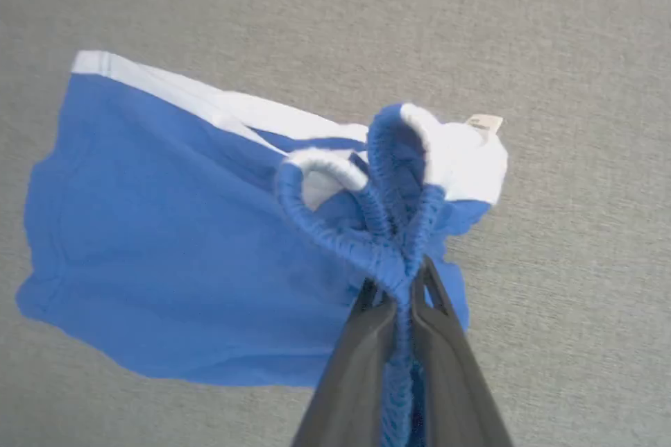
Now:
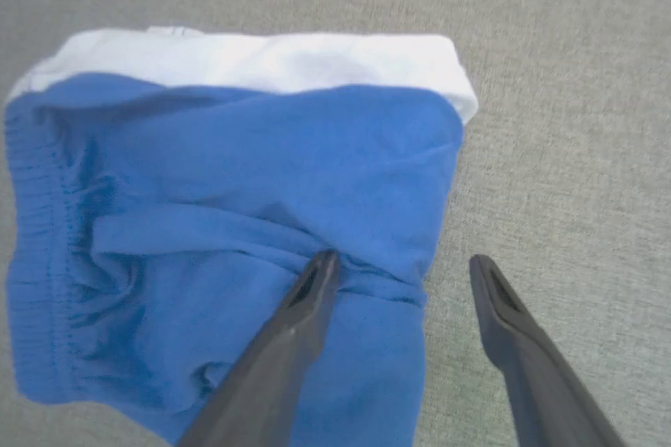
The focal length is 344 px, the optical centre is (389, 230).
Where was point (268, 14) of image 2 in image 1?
[173, 35]
